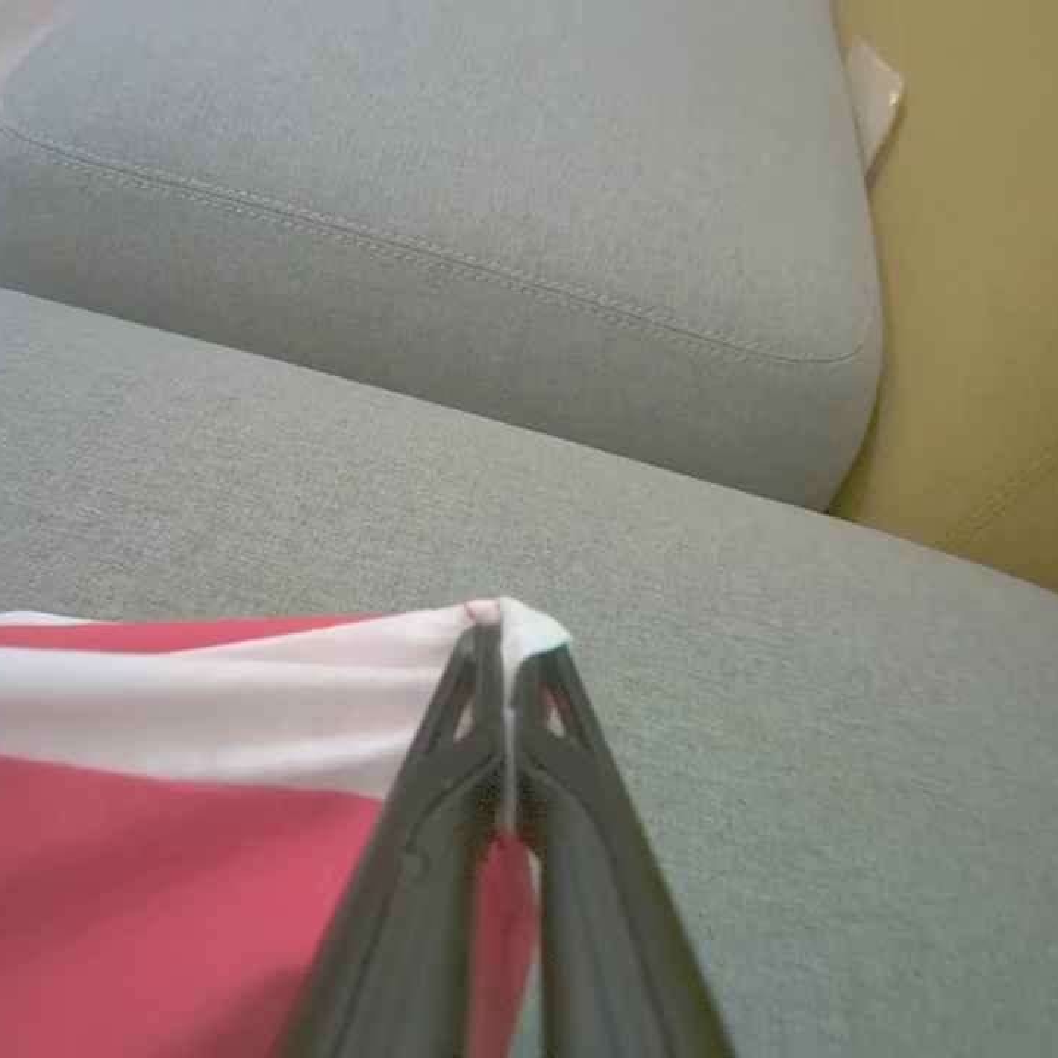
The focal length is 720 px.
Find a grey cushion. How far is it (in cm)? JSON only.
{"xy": [443, 222], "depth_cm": 39.2}
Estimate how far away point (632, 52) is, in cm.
52.1
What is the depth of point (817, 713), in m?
0.22
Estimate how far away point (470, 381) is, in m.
0.41
